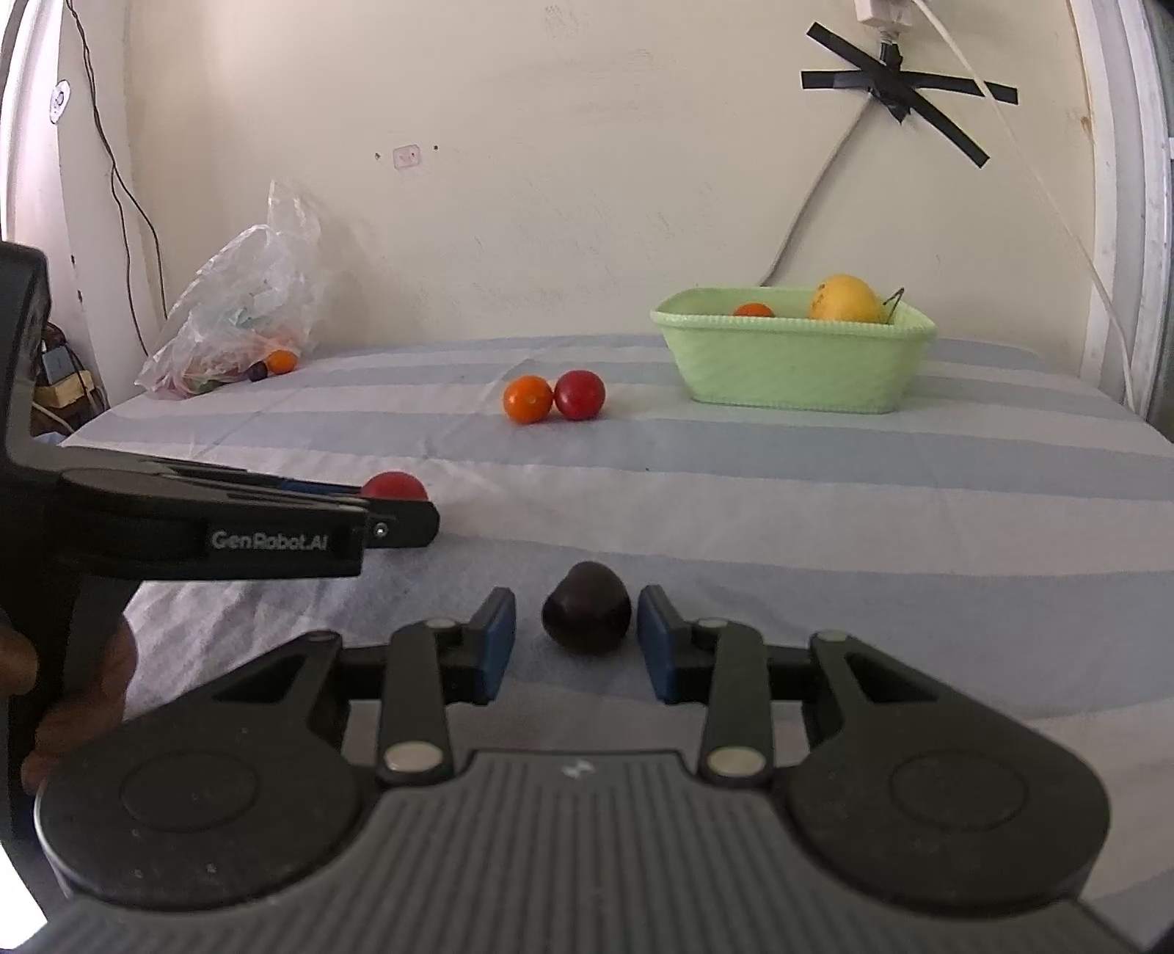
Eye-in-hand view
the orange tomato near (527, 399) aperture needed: 3 cm.
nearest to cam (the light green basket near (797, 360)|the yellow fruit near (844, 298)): The light green basket.
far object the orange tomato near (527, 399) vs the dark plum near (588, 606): The orange tomato.
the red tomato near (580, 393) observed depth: 30 cm.
